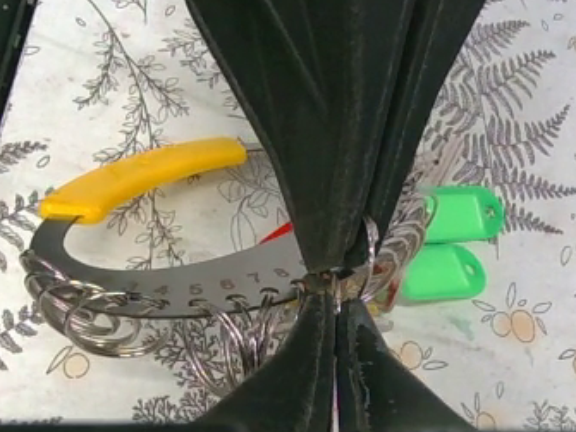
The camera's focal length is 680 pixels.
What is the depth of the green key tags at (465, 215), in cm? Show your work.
Physical size ≈ 1.9 cm
Edge pixels: (465, 186), (465, 241)
Apparent size = 241 − 186 = 55 px
Depth = focal length × physical size ÷ apparent size = 680 × 1.9 ÷ 55 = 23.5 cm
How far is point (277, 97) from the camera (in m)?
0.156
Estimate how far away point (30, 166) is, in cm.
21.6
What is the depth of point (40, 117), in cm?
22.3
